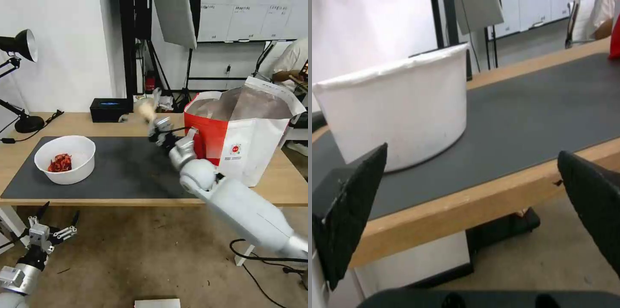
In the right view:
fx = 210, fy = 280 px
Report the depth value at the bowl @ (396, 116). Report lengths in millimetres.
about 238mm
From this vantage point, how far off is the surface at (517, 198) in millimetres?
about 217mm
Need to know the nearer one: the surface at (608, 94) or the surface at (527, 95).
the surface at (608, 94)
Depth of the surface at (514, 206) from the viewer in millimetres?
about 217mm
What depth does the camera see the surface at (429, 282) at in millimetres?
about 1087mm
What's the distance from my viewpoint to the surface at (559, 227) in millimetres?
about 1255mm
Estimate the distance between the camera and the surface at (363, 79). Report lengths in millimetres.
about 207mm
